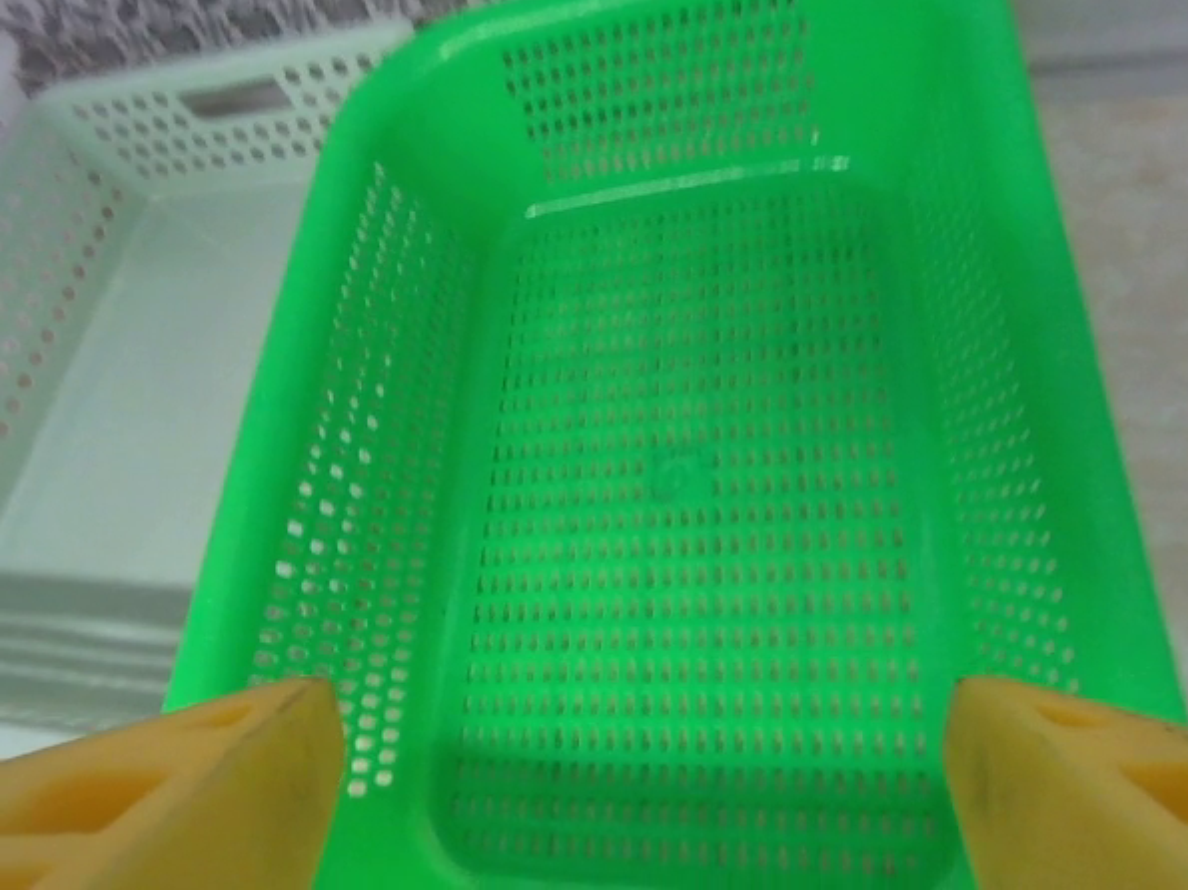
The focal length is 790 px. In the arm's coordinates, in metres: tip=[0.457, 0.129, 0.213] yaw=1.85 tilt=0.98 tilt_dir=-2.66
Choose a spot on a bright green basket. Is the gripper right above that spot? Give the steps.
Bright green basket: at (699, 493)
Spot straight below the gripper: (809, 797)
Error right in the picture ≈ -0.031 m
Error up in the picture ≈ 0.110 m
Picture right, in the arm's axes = (cos(yaw), sin(yaw)) = (cos(1.85), sin(1.85)) = (-0.276, 0.961)
Picture up, in the arm's axes = (-sin(yaw), cos(yaw)) = (-0.961, -0.276)
Move = error right × picture right + error up × picture up = -0.031 × (-0.276, 0.961) + 0.110 × (-0.961, -0.276) = (-0.097, -0.060) m
Goal = tip + move = (0.457, 0.129) + (-0.097, -0.060) = (0.360, 0.069) m
Distance to move = √((-0.097)² + (-0.060)²) = 0.114 m
Lined up (within 0.02 m)? 0.114 ≥ 0.02, so no
